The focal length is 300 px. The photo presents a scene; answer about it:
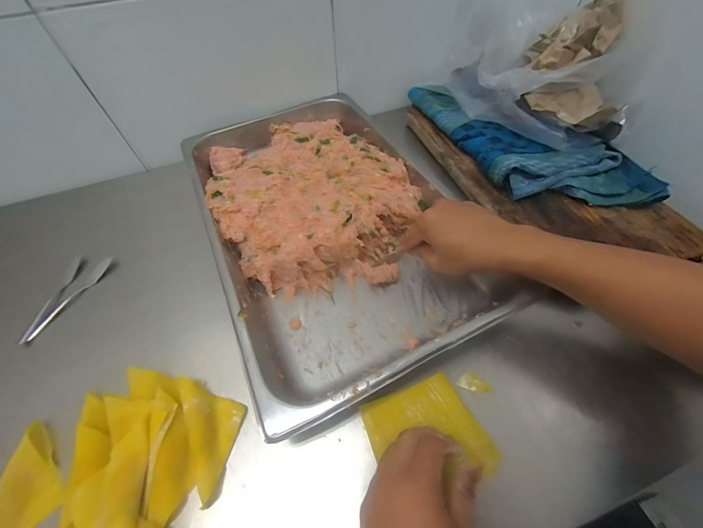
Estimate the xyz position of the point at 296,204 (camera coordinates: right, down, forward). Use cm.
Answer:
(-7.4, -8.1, 40.7)

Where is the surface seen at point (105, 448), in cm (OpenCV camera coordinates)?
(-23.7, 17.8, 28.9)

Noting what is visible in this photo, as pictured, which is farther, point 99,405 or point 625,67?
point 625,67

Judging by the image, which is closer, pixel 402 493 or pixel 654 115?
pixel 402 493

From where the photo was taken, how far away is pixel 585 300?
0.940 ft

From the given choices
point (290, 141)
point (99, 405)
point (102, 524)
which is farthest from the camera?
point (290, 141)

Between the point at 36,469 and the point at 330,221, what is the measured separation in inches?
15.25

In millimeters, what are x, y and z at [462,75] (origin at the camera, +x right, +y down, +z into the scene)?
(211, -357, 571)

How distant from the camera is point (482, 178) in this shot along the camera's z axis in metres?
0.466

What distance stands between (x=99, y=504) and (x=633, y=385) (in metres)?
0.559

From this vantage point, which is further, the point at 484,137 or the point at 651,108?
the point at 651,108

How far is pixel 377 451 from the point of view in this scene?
29.5cm

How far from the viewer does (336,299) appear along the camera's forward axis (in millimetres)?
394

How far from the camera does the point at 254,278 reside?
39.9 cm

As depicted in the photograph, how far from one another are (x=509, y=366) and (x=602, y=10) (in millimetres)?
540

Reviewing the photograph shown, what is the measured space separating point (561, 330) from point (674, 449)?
0.510ft

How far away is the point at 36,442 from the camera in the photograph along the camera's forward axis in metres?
0.301

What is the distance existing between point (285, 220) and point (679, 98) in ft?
2.245

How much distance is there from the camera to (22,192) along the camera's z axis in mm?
576

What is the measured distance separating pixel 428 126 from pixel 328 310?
39.7 cm

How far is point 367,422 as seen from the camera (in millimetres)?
310

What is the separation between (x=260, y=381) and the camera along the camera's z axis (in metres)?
0.281

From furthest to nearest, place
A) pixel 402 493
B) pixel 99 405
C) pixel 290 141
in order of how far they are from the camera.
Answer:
pixel 290 141, pixel 99 405, pixel 402 493
